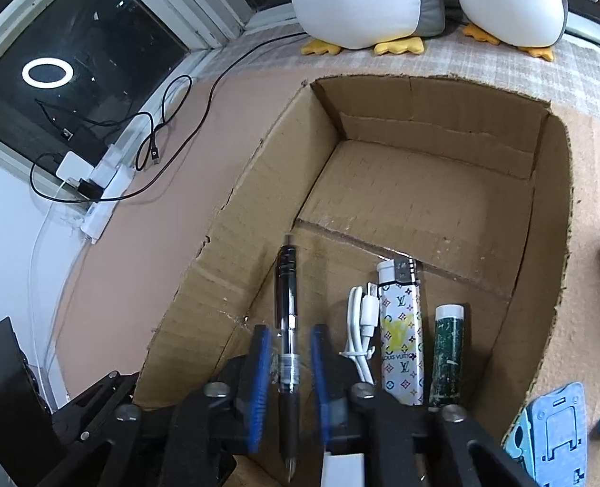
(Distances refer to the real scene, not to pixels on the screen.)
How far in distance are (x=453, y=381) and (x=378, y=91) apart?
17.2 cm

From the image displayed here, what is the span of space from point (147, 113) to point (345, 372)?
533 mm

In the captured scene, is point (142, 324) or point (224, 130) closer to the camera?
point (142, 324)

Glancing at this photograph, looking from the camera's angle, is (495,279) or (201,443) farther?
(495,279)

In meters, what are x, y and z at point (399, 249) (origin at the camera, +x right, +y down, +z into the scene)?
(0.059, 0.003, 0.168)

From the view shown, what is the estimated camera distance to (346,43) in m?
0.275

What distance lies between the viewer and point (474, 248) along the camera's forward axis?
14.7 centimetres

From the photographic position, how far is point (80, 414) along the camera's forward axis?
0.119 m

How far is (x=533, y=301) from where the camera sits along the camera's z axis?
9.5cm

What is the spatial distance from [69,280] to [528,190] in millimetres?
591

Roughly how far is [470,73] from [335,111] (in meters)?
0.145

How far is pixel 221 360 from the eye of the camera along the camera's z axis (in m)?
0.191

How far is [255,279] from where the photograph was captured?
0.198 meters

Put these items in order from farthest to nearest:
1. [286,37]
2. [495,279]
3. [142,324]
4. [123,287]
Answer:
[286,37] → [123,287] → [142,324] → [495,279]

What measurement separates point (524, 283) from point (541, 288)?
0.092 feet

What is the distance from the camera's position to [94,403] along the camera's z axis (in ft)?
0.435

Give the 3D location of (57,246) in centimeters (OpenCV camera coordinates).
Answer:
(-39.1, -0.1, 35.5)

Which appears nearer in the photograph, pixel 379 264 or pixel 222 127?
pixel 379 264

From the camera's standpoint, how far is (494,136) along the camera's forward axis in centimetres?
14.0

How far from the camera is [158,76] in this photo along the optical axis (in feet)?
1.500

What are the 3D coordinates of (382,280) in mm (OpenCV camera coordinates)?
(46, 21, 159)

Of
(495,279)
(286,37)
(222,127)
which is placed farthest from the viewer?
(286,37)

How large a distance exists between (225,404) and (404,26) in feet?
1.115
